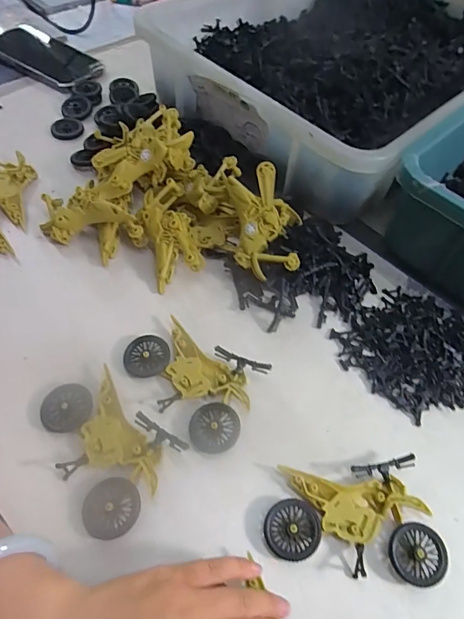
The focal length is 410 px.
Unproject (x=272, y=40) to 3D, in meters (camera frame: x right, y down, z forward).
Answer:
(0.050, -0.328, 0.523)

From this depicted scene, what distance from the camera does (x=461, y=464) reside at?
30.6cm

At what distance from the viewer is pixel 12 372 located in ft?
1.10

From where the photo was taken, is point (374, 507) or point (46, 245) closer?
point (374, 507)

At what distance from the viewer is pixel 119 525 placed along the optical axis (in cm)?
26.7

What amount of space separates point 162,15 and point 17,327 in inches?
15.83

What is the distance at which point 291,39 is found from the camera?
516 mm

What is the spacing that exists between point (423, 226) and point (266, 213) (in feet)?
0.51

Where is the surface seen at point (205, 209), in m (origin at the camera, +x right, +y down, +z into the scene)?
(-0.025, -0.093, 0.397)

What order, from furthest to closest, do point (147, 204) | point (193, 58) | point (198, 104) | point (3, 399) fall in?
point (198, 104) → point (193, 58) → point (147, 204) → point (3, 399)

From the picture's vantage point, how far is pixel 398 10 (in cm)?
65.4

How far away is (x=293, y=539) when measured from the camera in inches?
10.55

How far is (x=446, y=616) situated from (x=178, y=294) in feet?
1.04

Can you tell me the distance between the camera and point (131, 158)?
0.41m

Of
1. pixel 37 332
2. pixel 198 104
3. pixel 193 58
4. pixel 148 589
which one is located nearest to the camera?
pixel 148 589

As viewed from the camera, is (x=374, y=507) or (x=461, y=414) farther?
(x=461, y=414)

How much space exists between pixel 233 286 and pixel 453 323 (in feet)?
0.68

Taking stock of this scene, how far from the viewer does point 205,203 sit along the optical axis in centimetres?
39.5

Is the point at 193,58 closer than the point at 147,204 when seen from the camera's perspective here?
No

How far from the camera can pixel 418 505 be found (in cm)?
27.7

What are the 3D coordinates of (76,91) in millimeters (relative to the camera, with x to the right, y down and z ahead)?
(-199, -277, 551)

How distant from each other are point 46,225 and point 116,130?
0.15 m

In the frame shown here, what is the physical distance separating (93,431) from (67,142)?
0.36m
